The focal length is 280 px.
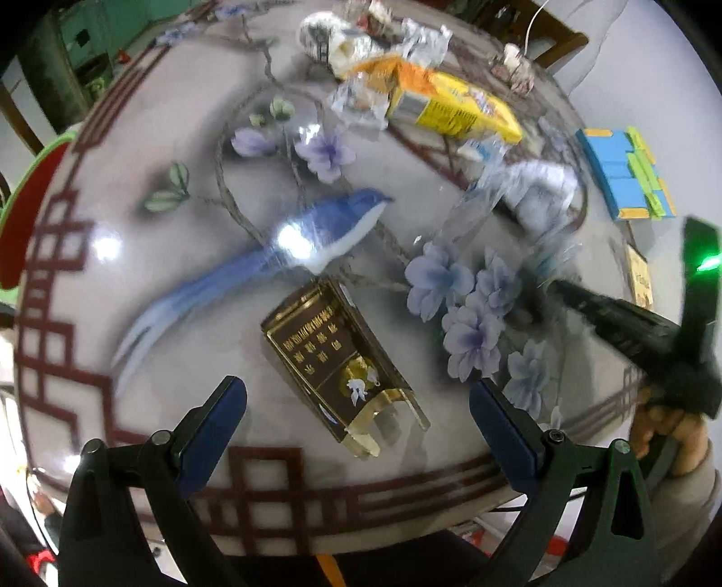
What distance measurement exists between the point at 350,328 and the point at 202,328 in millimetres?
81

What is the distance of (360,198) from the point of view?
0.580 ft

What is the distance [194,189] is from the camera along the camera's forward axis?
148mm

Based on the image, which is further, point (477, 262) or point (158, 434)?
point (477, 262)

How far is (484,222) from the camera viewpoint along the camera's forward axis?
208 mm

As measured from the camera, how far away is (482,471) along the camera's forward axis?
16.3 centimetres

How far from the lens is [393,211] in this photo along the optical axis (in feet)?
0.604

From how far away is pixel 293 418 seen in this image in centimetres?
13.8

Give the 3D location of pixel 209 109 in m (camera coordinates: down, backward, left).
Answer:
(-0.151, -0.162, 0.118)

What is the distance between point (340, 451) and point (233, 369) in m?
0.075

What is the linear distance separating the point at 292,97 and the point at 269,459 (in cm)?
26.3

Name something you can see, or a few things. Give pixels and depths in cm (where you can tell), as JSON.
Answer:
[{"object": "yellow box", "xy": [450, 108], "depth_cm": 18.6}, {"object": "yellow card", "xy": [639, 280]}]

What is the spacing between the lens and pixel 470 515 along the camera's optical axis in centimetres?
15.2

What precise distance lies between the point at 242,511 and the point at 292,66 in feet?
1.173

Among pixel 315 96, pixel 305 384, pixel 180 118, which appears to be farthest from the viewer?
pixel 315 96

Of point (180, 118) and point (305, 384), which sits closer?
point (305, 384)

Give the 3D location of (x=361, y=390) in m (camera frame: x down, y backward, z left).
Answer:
(0.047, -0.132, -0.002)

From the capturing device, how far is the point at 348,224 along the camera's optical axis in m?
0.171
